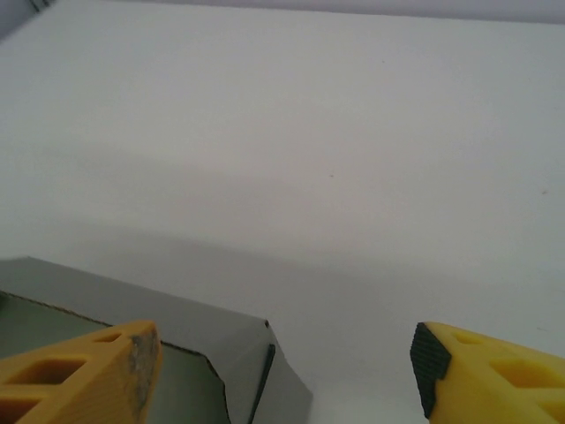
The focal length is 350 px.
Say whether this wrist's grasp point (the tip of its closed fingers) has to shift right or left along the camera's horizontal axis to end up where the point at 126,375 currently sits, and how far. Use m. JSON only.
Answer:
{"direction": "left", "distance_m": 0.037}

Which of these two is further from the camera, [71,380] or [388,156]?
[388,156]

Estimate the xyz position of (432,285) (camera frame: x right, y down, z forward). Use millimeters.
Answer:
(108, 54, 250)

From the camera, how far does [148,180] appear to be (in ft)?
1.121

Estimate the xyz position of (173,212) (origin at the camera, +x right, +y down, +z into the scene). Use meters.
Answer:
(-0.102, 0.001, 0.316)

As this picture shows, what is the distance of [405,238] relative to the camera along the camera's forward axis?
0.274 metres

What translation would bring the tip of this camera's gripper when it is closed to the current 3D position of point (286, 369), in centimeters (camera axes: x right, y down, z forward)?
(0.0, 7.0, 13.7)

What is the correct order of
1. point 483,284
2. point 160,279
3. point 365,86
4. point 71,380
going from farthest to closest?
1. point 365,86
2. point 160,279
3. point 483,284
4. point 71,380

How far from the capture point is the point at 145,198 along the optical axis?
0.329m

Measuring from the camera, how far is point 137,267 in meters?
0.288

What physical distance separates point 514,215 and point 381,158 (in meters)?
0.117

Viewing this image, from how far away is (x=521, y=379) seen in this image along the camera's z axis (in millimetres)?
72

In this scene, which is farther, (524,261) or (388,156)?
(388,156)

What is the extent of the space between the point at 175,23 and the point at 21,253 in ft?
1.285

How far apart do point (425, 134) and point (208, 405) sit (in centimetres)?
29.5

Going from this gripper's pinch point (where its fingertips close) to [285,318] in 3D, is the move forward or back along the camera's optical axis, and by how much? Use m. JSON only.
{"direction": "forward", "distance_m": 0.156}

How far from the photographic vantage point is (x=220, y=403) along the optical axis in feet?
0.725

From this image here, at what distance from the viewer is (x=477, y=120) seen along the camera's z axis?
0.335m

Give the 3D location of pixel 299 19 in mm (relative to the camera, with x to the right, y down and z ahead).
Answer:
(21, -268, 480)

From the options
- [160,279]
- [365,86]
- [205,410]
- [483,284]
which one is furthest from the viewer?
[365,86]

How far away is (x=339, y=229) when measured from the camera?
0.286m

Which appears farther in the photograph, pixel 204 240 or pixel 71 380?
pixel 204 240

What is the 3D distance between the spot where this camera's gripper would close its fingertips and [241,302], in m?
0.173

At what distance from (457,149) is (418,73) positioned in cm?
11.9

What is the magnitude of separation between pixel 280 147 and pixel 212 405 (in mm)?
230

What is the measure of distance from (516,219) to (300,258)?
0.175 metres

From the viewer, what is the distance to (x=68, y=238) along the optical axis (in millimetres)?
313
